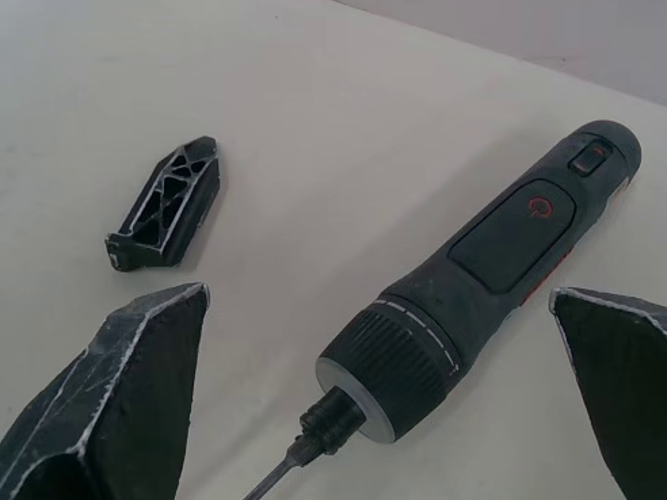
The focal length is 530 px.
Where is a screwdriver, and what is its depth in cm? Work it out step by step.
Location: (479, 286)
Edge pixels: (386, 288), (470, 367)
Size in the image = sqrt((470 - 386)^2 + (367 - 288)^2) = 115 px
Real size: about 3.8 cm
Distance = focal length * real size / size in the image = 530 * 3.8 / 115 = 17.5 cm
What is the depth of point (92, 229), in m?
0.228
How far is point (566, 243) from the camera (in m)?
0.202
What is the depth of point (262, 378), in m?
0.196
